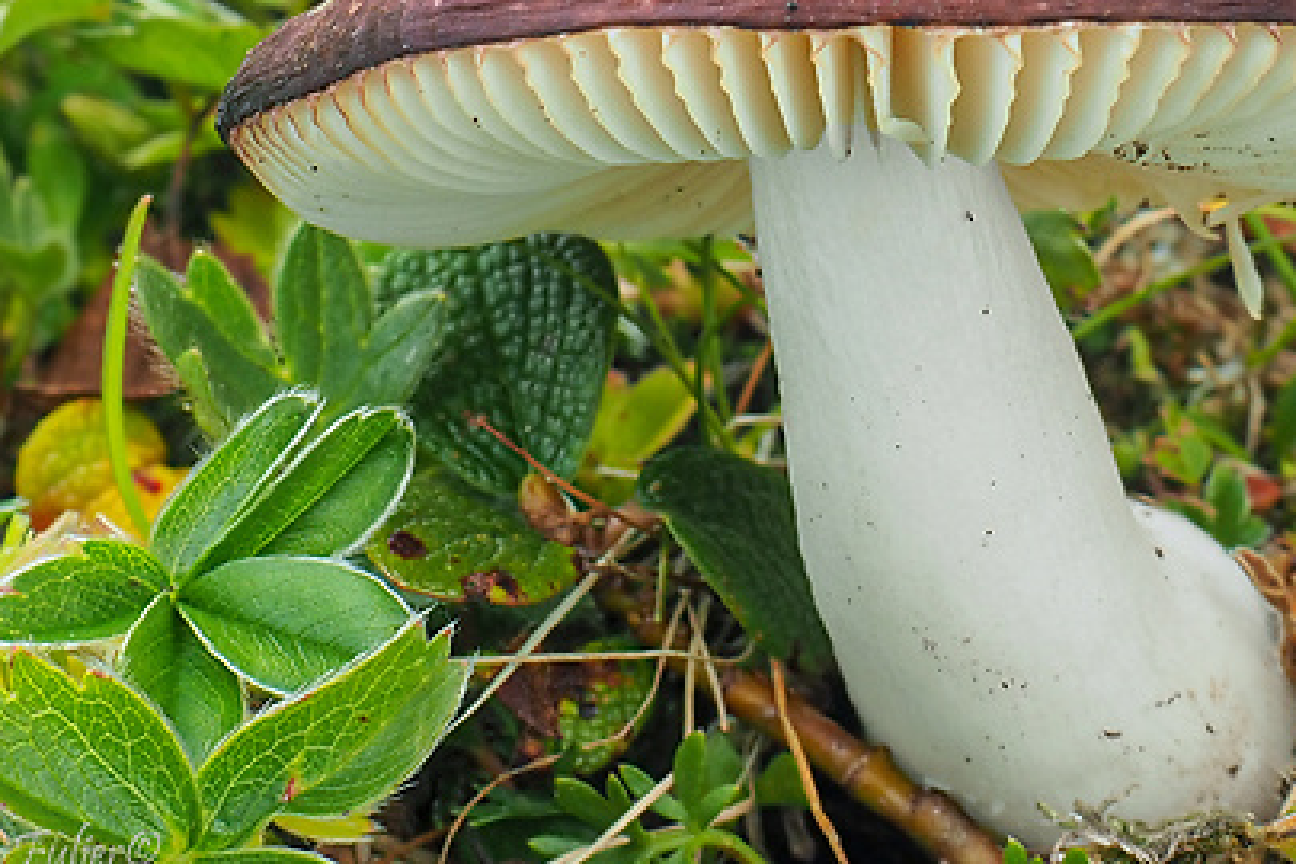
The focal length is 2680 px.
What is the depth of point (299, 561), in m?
0.124
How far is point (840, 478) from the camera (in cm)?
13.5
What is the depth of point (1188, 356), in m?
0.178
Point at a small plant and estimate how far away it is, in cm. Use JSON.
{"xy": [235, 571], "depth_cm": 12.4}
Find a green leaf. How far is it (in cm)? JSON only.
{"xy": [62, 750], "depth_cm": 11.5}
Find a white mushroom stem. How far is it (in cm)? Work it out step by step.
Location: (996, 516)
Endpoints: (798, 158), (1163, 817)
Size in the image = sqrt((1163 - 798)**2 + (817 - 158)**2) = 753 px
Physical size ~ 3.8 cm
Distance from the camera = focal length * physical size / size in the image = 2680 * 3.8 / 753 = 13.5 cm
